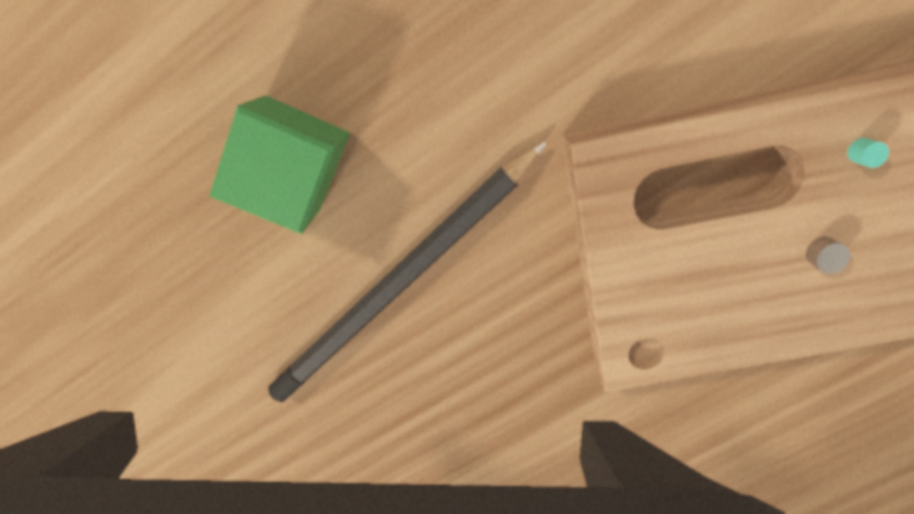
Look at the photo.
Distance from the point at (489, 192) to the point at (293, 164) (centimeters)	5.7 centimetres
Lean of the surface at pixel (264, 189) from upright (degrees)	90°
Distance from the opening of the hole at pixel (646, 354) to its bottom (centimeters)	0.5 centimetres
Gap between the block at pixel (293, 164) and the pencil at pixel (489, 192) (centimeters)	2.9 centimetres
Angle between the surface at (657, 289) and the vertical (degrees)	90°
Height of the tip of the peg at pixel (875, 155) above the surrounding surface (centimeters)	0.7 centimetres
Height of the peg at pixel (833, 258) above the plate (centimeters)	0.6 centimetres
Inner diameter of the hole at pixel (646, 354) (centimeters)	1.2 centimetres
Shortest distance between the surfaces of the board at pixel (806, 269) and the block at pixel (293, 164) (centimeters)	6.4 centimetres
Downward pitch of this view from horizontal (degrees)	69°
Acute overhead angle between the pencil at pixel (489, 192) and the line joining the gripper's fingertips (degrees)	46°
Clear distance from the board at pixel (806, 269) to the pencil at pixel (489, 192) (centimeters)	0.5 centimetres
